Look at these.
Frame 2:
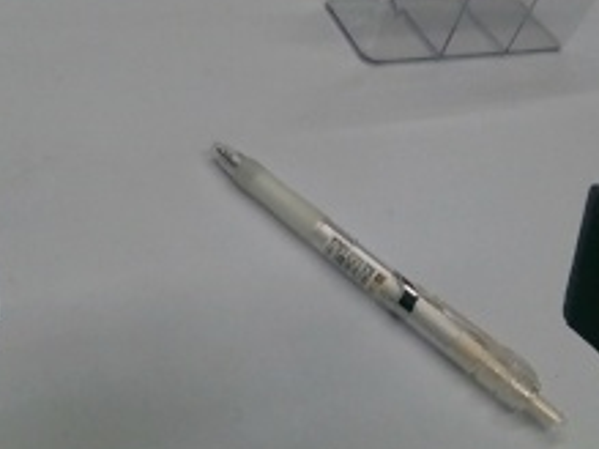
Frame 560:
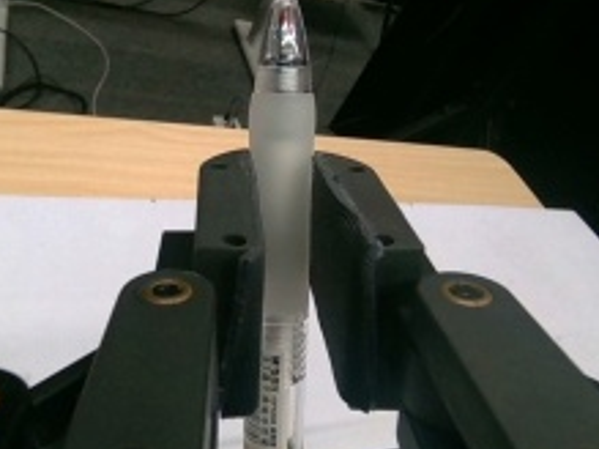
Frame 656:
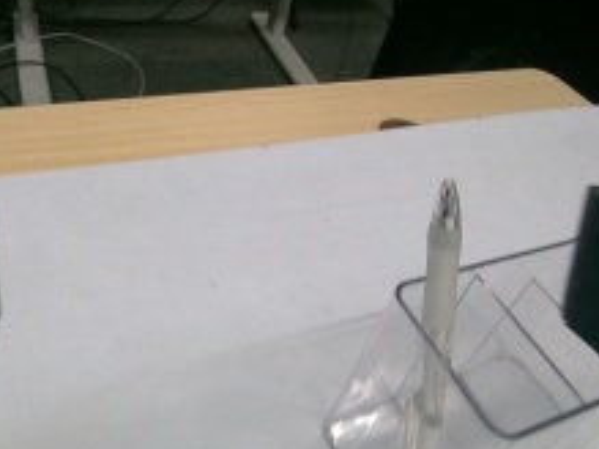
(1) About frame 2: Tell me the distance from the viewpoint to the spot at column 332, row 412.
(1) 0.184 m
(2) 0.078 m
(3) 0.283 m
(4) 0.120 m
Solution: (1) 0.184 m
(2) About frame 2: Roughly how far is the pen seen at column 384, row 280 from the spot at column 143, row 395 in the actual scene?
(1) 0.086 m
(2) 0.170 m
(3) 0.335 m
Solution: (1) 0.086 m
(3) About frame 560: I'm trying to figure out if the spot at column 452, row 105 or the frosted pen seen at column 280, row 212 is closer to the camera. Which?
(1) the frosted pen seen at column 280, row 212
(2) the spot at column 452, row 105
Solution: (1) the frosted pen seen at column 280, row 212
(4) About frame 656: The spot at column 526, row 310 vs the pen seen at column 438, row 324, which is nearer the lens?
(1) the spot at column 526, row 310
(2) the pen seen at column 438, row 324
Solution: (2) the pen seen at column 438, row 324
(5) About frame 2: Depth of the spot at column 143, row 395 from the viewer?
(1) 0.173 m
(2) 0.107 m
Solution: (1) 0.173 m
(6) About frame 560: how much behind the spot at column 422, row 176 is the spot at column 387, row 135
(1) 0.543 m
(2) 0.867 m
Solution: (2) 0.867 m
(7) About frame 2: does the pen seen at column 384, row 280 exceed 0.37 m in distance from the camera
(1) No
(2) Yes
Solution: (1) No
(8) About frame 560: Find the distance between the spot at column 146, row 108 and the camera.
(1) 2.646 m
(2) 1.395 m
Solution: (2) 1.395 m
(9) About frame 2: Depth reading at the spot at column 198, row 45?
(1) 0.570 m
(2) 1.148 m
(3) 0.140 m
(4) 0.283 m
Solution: (4) 0.283 m
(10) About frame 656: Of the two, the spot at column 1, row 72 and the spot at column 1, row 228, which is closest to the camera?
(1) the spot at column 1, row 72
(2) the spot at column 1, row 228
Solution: (2) the spot at column 1, row 228
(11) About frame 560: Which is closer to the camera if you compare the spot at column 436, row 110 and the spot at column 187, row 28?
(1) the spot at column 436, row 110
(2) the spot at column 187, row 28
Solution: (1) the spot at column 436, row 110
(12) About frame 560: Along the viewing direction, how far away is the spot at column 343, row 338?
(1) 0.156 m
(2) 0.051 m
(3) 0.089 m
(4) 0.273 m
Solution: (3) 0.089 m
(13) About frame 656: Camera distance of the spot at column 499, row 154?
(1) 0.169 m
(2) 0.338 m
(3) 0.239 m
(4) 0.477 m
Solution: (4) 0.477 m
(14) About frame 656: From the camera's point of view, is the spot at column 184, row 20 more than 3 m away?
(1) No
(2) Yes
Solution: (1) No
